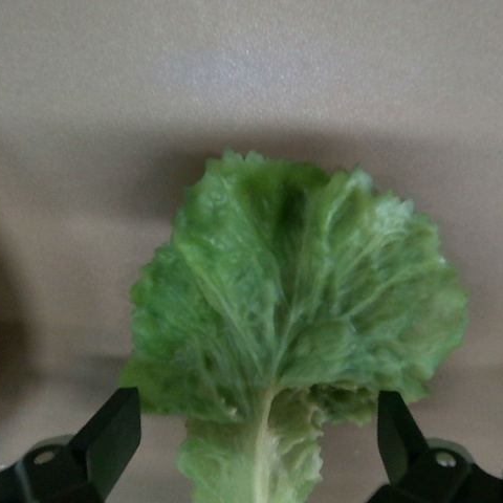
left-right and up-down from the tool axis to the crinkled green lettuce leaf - 0.5 inches right, 1.6 inches up.
